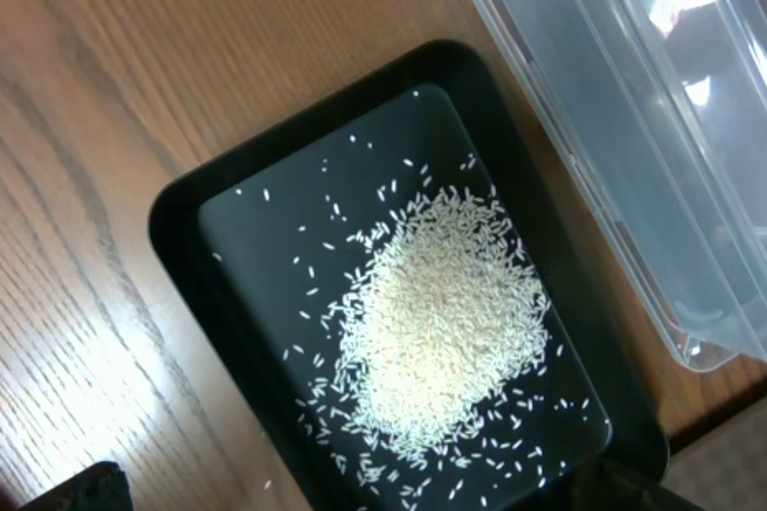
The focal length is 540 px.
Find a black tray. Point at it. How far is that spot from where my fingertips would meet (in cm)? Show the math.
Where the fingertips would meet: pixel (343, 488), depth: about 9.5 cm
Black tray: pixel (423, 109), depth: about 30.0 cm
Ahead = object depth - fingertip depth = 30.0 - 9.5 = 20.5 cm
Right of the fingertips: about 4.3 cm
Down from the fingertips: about -13.9 cm
Straight-line distance = sqrt(ahead^2 + right^2 + down^2) = sqrt(20.5^2 + 4.3^2 + (-13.9)^2) = 25.1 cm
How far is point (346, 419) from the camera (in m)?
0.315
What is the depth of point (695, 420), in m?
0.340
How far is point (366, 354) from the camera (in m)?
0.312
